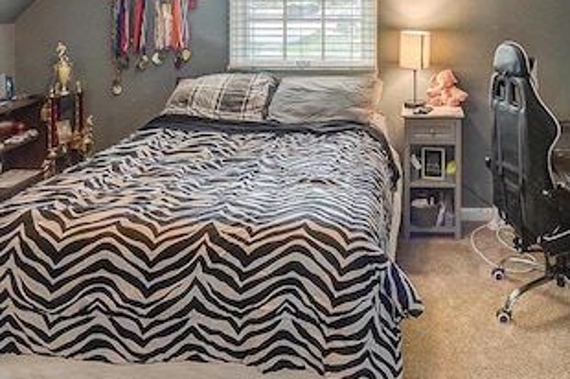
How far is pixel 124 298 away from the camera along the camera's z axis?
8.42 ft

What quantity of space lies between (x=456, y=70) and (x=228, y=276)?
2896mm

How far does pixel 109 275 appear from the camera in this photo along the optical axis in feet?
8.48

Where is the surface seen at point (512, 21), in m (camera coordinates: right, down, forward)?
(1.43, -1.06, 4.81)

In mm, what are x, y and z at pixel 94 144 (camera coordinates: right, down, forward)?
(-1259, -305, 5316)

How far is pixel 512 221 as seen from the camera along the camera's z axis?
11.4 feet

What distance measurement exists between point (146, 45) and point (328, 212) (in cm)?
282

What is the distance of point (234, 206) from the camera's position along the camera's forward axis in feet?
9.25

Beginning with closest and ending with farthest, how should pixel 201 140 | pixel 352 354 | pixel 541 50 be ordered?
pixel 352 354 < pixel 201 140 < pixel 541 50

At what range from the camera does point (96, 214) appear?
2.75 metres

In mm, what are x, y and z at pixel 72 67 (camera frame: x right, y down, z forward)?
(-1393, -810, 5241)

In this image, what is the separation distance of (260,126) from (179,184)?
1.32m

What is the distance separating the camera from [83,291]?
2593mm

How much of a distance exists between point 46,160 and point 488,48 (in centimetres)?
283

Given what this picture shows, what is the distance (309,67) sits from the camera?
16.5ft

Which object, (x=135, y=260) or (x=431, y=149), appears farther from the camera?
(x=431, y=149)

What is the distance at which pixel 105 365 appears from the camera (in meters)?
2.64

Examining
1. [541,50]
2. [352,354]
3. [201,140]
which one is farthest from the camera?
[541,50]

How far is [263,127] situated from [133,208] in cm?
170

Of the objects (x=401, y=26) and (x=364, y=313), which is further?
(x=401, y=26)

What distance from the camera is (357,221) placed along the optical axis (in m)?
2.66

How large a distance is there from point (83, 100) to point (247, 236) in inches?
120

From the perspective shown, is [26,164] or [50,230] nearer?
[50,230]
